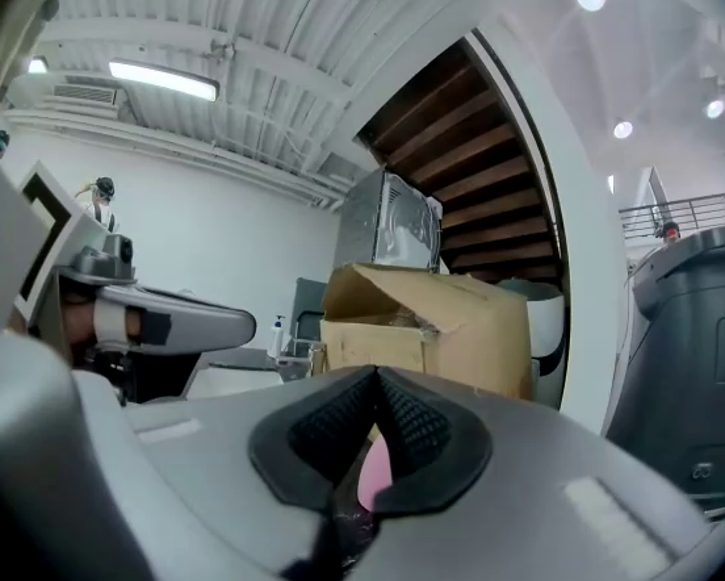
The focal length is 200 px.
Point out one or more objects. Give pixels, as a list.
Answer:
- pink bottle [376,472]

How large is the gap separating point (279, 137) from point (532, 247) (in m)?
2.91

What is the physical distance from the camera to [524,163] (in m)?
0.99

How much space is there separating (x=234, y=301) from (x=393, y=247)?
2.06 metres

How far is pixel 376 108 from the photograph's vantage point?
1164mm

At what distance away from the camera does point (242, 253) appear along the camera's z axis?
2.22 meters

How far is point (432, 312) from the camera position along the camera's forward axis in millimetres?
289

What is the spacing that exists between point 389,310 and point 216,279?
86.17 inches

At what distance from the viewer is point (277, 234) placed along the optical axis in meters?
2.46

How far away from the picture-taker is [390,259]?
1011 millimetres

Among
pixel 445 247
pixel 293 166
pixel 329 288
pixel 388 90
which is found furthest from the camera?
pixel 293 166

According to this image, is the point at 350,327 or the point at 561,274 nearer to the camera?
the point at 350,327

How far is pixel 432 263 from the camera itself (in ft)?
3.80

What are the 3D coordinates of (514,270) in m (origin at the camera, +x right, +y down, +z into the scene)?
(1.608, -0.188, 1.767)

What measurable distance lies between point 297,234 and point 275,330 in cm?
199.8

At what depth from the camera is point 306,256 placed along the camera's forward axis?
2.67 metres

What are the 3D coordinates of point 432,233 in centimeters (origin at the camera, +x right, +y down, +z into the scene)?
(45.3, -36.6, 119.6)

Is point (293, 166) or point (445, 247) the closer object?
point (445, 247)
